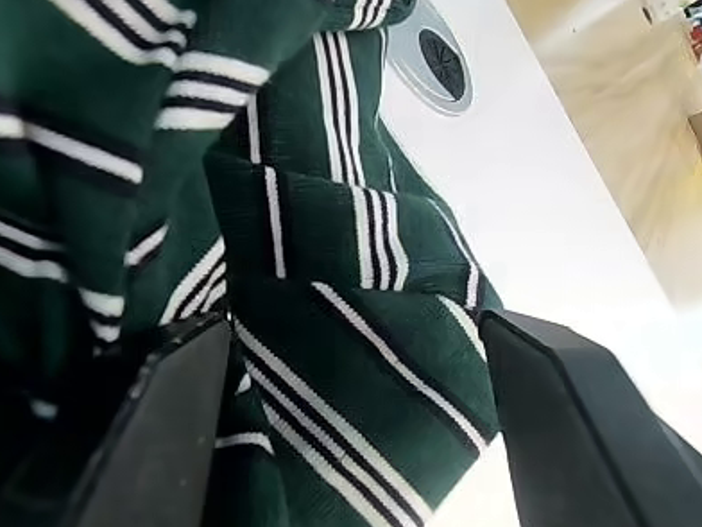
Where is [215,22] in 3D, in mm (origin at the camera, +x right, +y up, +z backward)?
(-21, 38, -89)

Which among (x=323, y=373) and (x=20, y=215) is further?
(x=323, y=373)

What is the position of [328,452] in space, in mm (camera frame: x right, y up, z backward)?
(-5, -38, -107)

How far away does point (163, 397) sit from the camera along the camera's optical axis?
74mm

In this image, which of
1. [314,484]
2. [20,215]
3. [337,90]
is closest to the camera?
[20,215]

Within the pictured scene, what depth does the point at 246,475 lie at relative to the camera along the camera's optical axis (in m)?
0.09

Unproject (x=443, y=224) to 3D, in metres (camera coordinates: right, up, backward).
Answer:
(0.025, 0.010, -0.148)

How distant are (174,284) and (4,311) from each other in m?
0.03

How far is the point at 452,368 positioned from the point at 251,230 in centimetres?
5.5

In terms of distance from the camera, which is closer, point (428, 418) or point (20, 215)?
point (20, 215)

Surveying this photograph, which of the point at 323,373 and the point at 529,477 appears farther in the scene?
the point at 323,373

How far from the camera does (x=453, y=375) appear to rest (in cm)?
12.4

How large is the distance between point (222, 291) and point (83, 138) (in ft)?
0.13

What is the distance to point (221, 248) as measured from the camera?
0.11m

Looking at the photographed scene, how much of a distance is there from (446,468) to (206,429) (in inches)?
2.47

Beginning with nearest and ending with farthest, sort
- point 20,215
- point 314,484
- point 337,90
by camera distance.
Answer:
point 20,215
point 314,484
point 337,90

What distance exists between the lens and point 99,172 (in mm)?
77

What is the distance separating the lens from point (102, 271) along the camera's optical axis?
77 millimetres

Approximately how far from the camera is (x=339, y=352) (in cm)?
11.4

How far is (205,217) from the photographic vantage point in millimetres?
103

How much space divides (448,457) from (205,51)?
9.5cm

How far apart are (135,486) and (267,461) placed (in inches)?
1.41

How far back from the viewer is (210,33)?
0.09m
